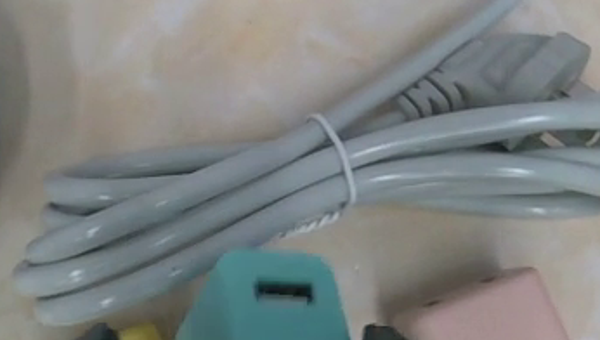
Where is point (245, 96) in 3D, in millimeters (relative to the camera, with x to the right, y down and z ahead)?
(-17, -21, 225)

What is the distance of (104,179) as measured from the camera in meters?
0.185

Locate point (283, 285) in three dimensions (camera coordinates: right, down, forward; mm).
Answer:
(-3, 21, 133)

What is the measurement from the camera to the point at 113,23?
22.2 centimetres

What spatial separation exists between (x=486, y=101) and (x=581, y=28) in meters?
0.060

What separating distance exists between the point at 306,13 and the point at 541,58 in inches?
2.75

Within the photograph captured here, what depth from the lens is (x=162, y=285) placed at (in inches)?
6.81

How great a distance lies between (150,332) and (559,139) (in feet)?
0.391

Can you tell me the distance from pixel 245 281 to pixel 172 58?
111 millimetres

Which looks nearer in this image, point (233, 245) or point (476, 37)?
point (233, 245)

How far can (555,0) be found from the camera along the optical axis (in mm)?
246

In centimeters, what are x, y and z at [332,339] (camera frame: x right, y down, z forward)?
(0.5, 2.9, 12.9)

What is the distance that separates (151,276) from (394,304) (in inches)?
3.22

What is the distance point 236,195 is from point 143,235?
0.080 feet

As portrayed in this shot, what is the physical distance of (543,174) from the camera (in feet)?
0.631

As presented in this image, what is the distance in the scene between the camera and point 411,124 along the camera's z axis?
19.2cm

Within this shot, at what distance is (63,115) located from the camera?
215 mm

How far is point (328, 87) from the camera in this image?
22.9cm

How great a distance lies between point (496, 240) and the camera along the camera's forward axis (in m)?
0.230
